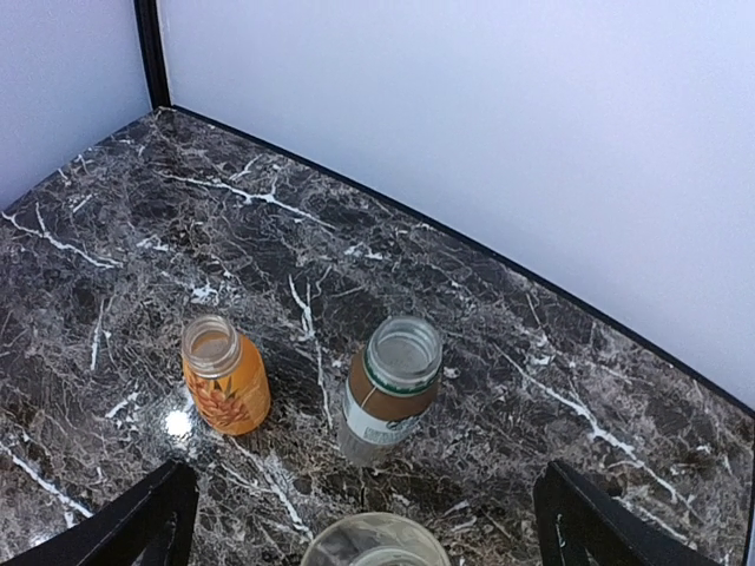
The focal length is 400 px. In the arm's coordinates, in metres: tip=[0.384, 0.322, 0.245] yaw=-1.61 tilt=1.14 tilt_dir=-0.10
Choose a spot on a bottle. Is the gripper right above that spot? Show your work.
Bottle: pixel (224, 368)
Going straight down, the gripper lands at: (331, 538)
Offset right in the picture ≈ -0.077 m
Offset up in the picture ≈ 0.094 m
Picture right, in the arm's axes = (cos(yaw), sin(yaw)) = (cos(-1.61), sin(-1.61)) = (-0.039, -0.999)
Picture up, in the arm's axes = (-sin(yaw), cos(yaw)) = (0.999, -0.039)
Move = offset right * picture right + offset up * picture up = -0.077 * (-0.039, -0.999) + 0.094 * (0.999, -0.039) = (0.097, 0.073) m
Target = tip + move = (0.384, 0.322) + (0.097, 0.073) = (0.481, 0.395) m
Length of the move = sqrt(0.097^2 + 0.073^2) = 0.121 m
Lined up (within 0.02 m)? 0.121 >= 0.02, so no
